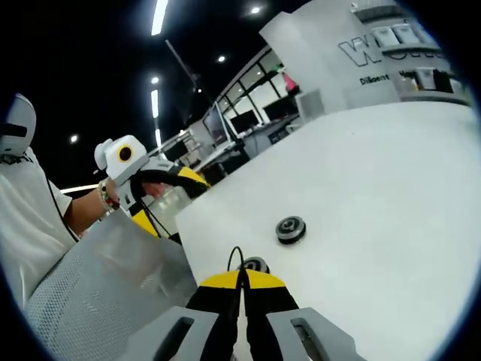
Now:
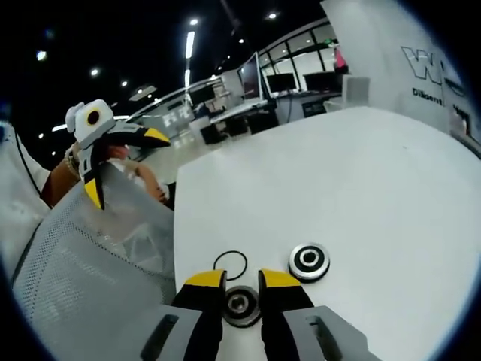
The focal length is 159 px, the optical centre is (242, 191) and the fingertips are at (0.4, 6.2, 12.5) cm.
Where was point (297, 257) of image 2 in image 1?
[280, 228]
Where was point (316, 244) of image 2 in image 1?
[293, 216]
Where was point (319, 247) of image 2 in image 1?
[295, 217]
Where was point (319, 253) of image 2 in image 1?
[295, 220]
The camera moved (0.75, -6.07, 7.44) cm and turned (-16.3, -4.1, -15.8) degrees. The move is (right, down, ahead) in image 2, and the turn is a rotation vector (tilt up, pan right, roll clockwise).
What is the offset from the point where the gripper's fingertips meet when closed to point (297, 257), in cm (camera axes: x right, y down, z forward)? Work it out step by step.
Match in image 1: (280, 228)
Lens distortion: too large to triangulate
Estimated depth ≈ 14.1 cm
Right of the camera ≈ 5.5 cm
Down from the camera ≈ 6.5 cm
Offset = (right, down, depth) − fingertips = (5.5, 6.5, 14.1) − (0.4, 6.2, 12.5) = (5.1, 0.3, 1.6) cm
Would closing now pinch that exact spot? no
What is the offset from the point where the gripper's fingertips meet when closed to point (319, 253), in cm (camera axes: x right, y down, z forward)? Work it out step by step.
Match in image 1: (295, 220)
Lens distortion: too large to triangulate
Estimated depth ≈ 13.5 cm
Right of the camera ≈ 7.6 cm
Down from the camera ≈ 6.1 cm
Offset = (right, down, depth) − fingertips = (7.6, 6.1, 13.5) − (0.4, 6.2, 12.5) = (7.2, -0.1, 1.0) cm
Would closing now pinch that exact spot? no
